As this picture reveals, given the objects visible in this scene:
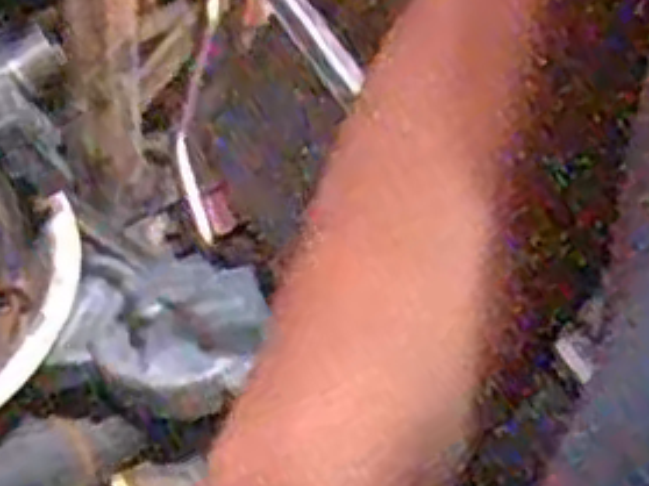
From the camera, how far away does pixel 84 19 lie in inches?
29.59

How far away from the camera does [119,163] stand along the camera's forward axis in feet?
2.61

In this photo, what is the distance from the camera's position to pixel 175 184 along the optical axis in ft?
2.77

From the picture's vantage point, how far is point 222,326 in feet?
2.07

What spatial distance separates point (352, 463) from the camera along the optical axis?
0.36m

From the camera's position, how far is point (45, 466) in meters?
0.63

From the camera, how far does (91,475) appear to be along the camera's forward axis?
0.64m

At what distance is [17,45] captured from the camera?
0.73 meters
